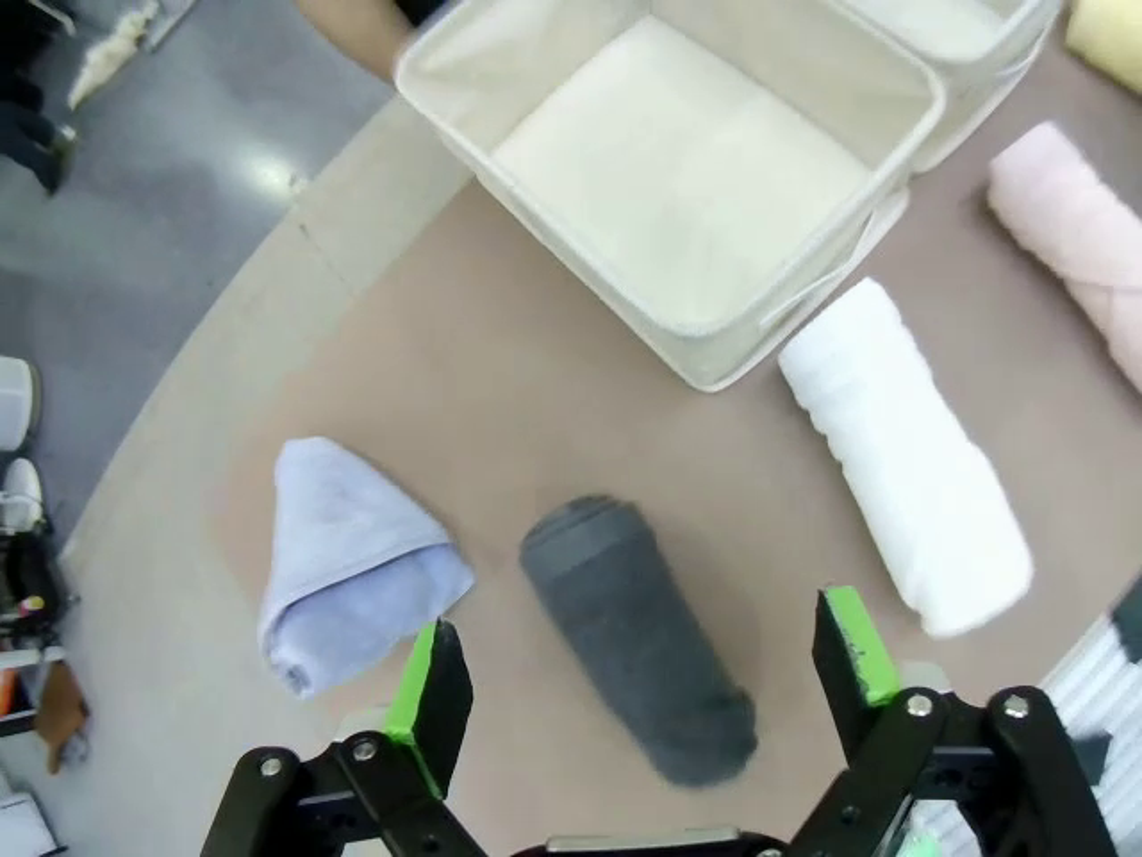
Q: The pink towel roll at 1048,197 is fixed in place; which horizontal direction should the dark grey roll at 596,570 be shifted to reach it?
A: right
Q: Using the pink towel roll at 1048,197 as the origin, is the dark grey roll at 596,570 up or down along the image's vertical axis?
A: down
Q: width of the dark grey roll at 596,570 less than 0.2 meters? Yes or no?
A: yes
